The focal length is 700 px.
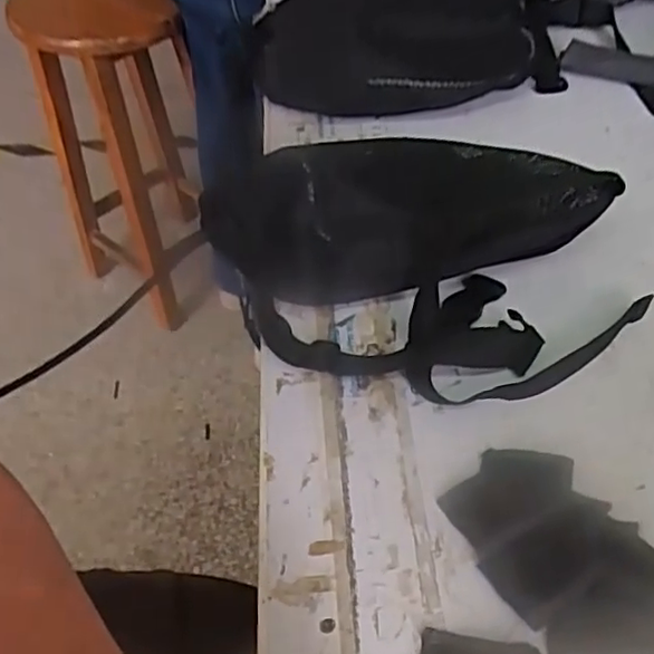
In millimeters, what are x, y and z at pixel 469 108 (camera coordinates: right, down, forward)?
(136, -204, 679)

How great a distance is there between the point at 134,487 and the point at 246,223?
976mm

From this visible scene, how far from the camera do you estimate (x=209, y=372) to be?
153.2 cm

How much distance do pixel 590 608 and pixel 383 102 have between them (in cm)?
49.6

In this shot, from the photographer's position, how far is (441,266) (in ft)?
1.623

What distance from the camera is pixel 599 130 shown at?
0.677 metres

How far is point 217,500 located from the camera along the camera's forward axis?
129.8 centimetres

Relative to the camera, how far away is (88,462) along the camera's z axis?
1439 millimetres

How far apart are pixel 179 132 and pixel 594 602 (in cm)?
209.5

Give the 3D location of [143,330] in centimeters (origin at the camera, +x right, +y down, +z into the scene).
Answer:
(-40.2, 1.4, 161.0)

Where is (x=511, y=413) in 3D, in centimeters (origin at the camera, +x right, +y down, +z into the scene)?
(12.0, 5.6, 44.6)

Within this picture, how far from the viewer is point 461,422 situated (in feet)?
1.470

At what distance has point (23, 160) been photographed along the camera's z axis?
2313 millimetres

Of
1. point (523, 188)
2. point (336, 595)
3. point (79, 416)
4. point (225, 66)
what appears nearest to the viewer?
point (336, 595)

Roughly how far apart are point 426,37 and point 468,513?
1.633 feet

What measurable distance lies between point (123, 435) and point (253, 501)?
328 millimetres

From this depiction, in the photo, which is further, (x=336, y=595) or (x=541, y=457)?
(x=541, y=457)

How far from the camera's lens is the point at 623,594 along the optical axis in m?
0.348

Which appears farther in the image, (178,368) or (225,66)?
(178,368)

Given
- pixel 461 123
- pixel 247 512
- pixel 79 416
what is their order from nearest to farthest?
1. pixel 461 123
2. pixel 247 512
3. pixel 79 416

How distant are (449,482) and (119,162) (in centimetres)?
122.1

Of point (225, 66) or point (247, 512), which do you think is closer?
point (225, 66)

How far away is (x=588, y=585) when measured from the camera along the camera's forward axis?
0.351 metres
